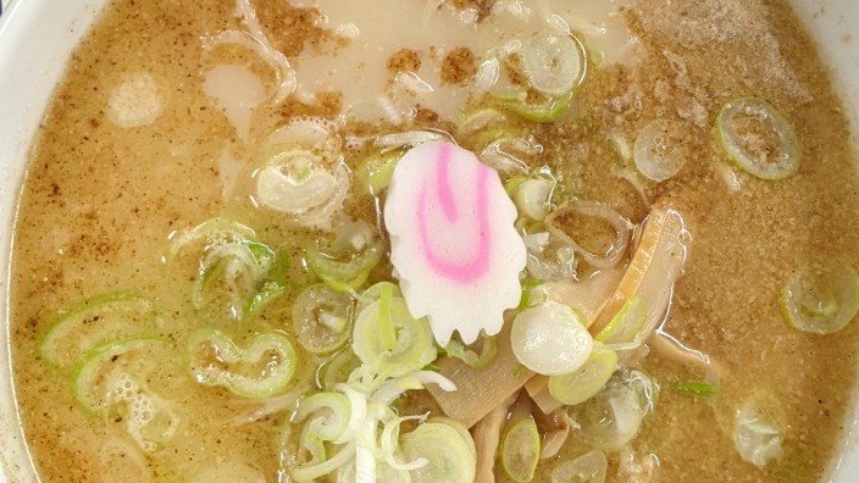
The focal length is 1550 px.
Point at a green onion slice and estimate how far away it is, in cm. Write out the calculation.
Position in the image: (95, 327)
Edge pixels: (40, 351), (151, 305)
Apparent size = √((151 − 40)² + (351 − 305)²) = 120 px
Actual size ≈ 2.4 cm
Depth = focal length × actual size / apparent size = 1550 × 2.4 / 120 = 31.0 cm
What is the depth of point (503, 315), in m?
0.306
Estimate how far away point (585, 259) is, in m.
0.323
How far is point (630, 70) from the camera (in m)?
0.321
